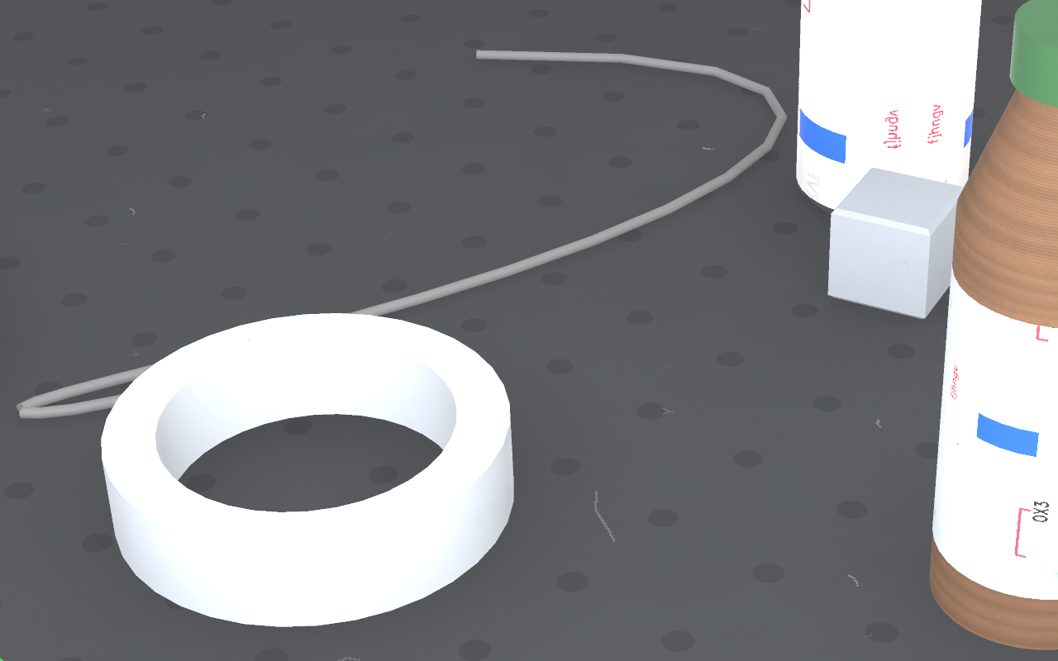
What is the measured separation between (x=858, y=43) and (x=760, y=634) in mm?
204

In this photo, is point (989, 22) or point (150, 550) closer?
point (150, 550)

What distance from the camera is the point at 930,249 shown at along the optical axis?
0.62 metres

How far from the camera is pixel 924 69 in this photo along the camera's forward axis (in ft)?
2.13

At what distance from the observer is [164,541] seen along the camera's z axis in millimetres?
531

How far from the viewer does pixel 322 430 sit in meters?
0.60

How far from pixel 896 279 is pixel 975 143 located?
11.1 centimetres

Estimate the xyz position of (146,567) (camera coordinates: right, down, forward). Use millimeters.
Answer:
(-93, 58, 543)

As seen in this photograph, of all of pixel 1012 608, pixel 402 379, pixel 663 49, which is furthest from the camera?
pixel 663 49

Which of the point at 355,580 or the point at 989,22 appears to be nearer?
the point at 355,580

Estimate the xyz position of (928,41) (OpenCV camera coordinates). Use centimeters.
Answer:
(11.6, -8.4, 64.5)

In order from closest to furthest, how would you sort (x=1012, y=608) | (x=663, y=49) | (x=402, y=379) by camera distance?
(x=1012, y=608) → (x=402, y=379) → (x=663, y=49)

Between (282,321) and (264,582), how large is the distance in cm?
9.9

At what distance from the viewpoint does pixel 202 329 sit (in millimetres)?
646

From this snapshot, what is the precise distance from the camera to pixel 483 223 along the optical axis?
0.69 meters

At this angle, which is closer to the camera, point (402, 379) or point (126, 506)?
point (126, 506)

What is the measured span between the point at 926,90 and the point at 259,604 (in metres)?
0.26

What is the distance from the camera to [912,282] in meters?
0.63

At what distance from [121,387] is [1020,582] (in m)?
0.26

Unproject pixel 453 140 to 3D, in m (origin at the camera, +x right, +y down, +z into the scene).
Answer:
(-0.025, -0.063, 0.740)

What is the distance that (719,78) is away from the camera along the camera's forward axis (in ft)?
2.53

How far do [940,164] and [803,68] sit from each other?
5.0 cm

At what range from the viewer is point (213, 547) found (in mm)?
523
